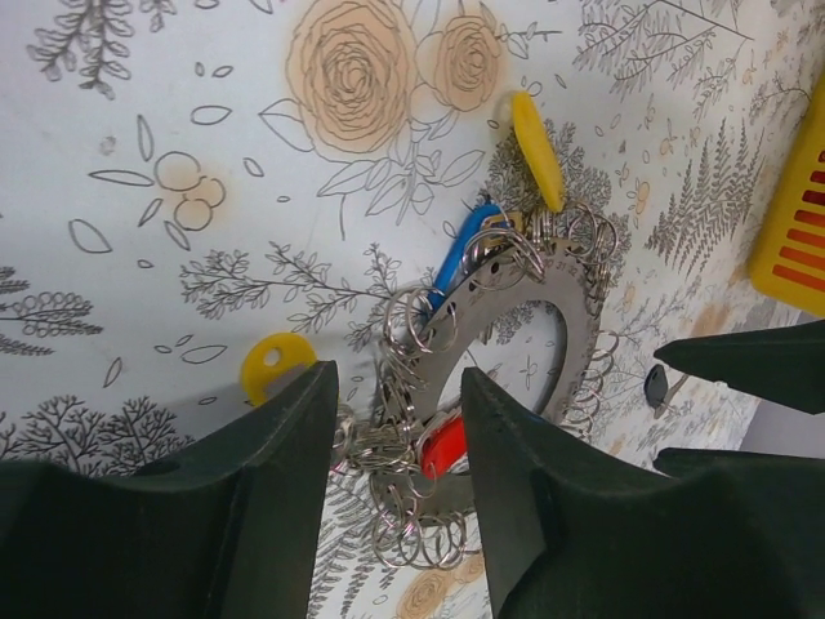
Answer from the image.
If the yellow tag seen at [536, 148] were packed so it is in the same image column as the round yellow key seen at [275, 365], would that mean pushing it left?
yes
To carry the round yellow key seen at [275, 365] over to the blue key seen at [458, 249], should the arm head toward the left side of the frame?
no
